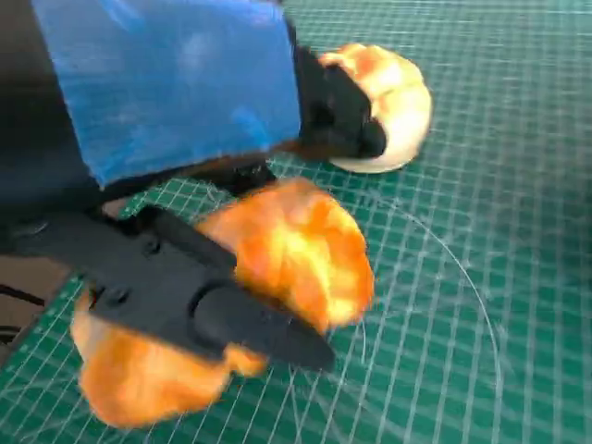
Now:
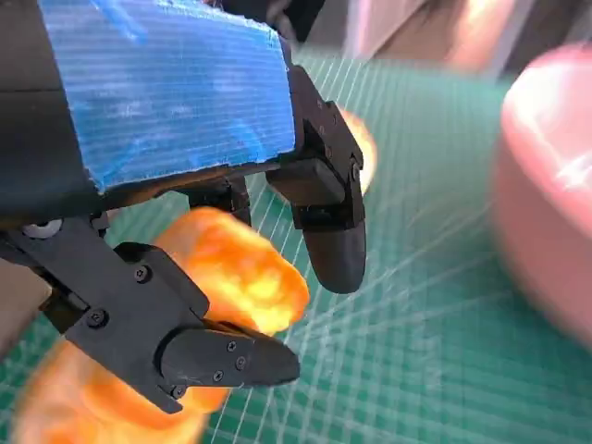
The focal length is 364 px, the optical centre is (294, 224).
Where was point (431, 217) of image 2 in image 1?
[508, 170]
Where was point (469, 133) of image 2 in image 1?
[572, 56]
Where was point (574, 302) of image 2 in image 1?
out of view
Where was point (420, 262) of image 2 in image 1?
[489, 227]
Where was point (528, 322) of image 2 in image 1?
out of view
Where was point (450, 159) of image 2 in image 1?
[541, 93]
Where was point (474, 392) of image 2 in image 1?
[555, 401]
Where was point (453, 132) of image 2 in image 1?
[548, 57]
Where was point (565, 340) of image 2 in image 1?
out of view
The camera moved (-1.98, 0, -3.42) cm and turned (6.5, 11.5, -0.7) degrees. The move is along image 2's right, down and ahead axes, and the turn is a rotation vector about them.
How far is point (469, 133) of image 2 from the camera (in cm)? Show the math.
Match in image 1: (572, 56)
Lens distortion: small
Without the rotation = (572, 56) rotated by (-6.5, -11.5, 0.7) degrees = (464, 122)
Parallax in y = 122 - 133 = -11 px
Pixels from centre = 122 - 224 = -102 px
Depth = (focal length · move down - pixels from centre · move ahead) / parallax = (364 · 0 - (-102) · (-3.42)) / (-11) = (0 - 348.84) / (-11) = -348.84 / (-11) = 31.7 cm
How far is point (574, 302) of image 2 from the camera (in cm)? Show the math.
Match in image 1: out of view, so can't triangulate
Depth ≈ 15.1 cm
